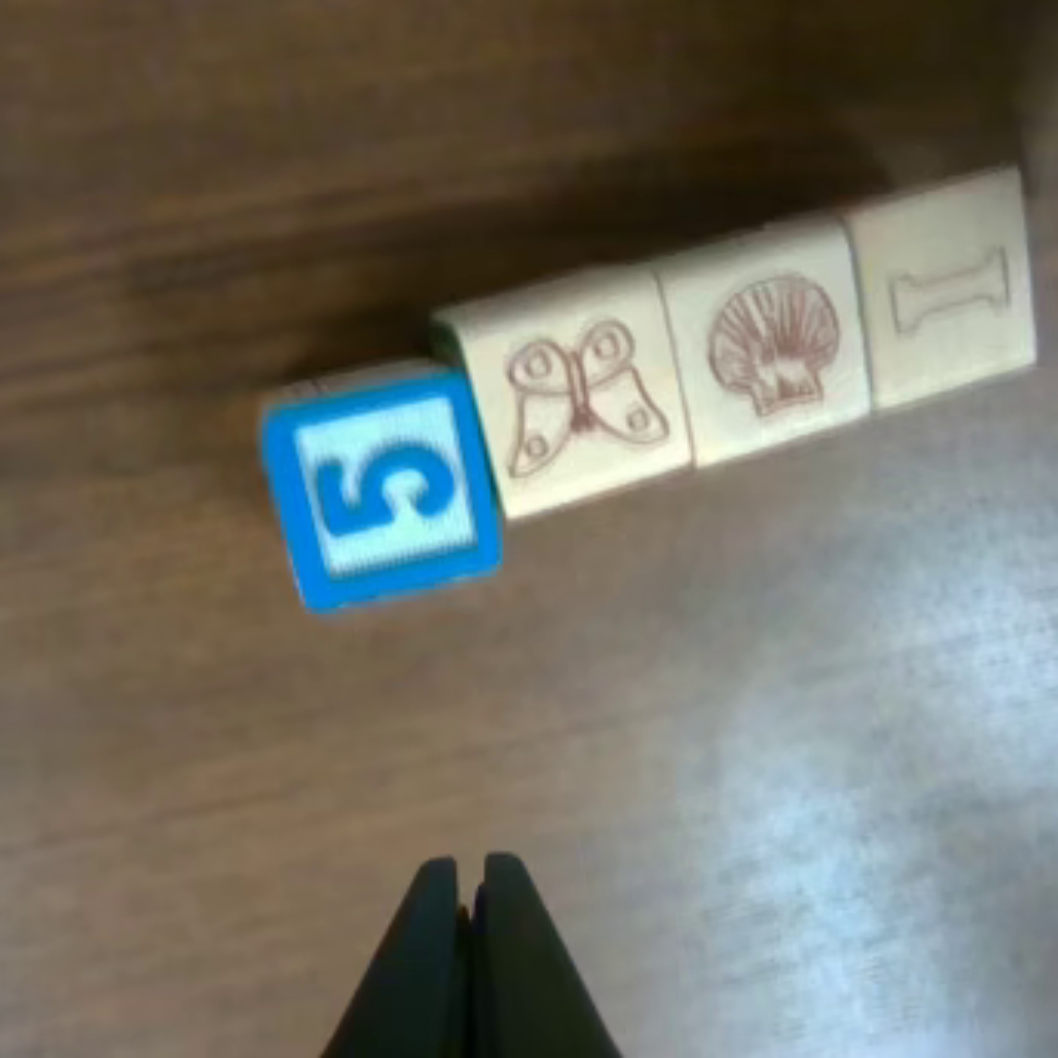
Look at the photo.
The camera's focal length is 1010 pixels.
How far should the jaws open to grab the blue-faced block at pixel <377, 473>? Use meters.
Approximately 0.029 m.
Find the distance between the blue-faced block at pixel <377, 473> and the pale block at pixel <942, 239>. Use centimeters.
Straight line: 9.2 cm.
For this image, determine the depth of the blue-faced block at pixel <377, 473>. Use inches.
Around 5.5 in.
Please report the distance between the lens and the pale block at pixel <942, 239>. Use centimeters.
About 15.0 cm from the camera.
